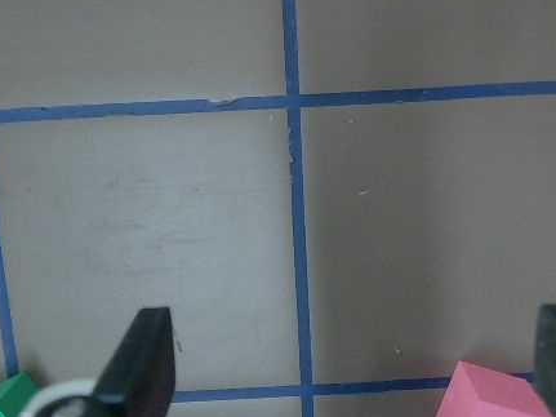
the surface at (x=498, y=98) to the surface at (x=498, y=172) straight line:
0.06 metres
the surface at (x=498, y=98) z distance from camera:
0.44 metres
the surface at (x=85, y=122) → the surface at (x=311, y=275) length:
0.21 metres
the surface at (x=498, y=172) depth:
0.46 metres
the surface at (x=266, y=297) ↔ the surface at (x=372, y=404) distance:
0.13 metres
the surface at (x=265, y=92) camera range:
0.45 metres
